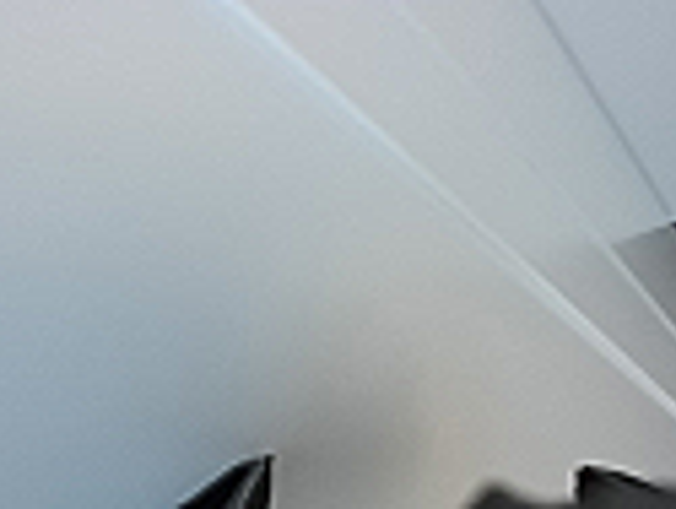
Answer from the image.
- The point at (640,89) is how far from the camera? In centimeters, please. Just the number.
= 81.0
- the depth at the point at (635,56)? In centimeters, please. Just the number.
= 76.1
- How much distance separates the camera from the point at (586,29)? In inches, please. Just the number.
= 28.8
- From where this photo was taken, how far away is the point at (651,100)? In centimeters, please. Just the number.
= 82.4
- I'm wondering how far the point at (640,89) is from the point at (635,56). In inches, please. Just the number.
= 2.9
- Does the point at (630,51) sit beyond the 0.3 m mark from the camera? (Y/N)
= Y
